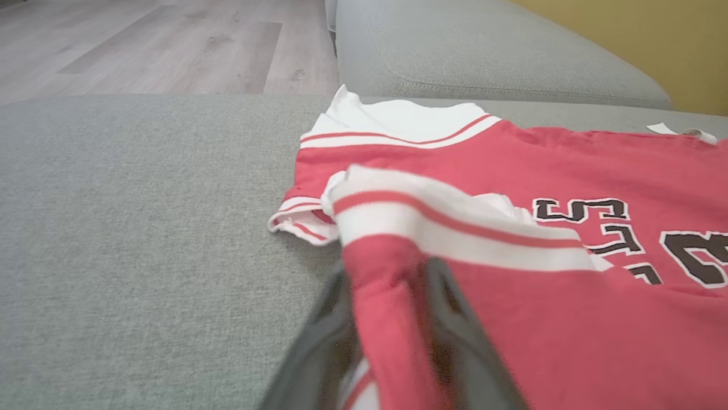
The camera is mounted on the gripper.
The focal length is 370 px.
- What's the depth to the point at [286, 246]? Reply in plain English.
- Looking through the camera, the point at [286, 246] is about 7.5 inches away.
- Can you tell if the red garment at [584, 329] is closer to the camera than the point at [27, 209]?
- yes
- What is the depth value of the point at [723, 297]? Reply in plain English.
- The camera is separated from the point at [723, 297] by 6.6 inches.
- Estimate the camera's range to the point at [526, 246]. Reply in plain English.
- From the look of it, the point at [526, 246] is 5.3 inches from the camera.
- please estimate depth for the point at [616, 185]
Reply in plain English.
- Relative to the camera, the point at [616, 185] sits at a depth of 9.4 inches.
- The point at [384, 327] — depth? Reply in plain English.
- Seen from the camera, the point at [384, 327] lies at a depth of 3.1 inches.
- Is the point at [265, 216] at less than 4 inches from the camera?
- no
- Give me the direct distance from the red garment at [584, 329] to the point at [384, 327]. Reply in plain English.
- The direct distance between the red garment at [584, 329] and the point at [384, 327] works out to 4.0 inches.
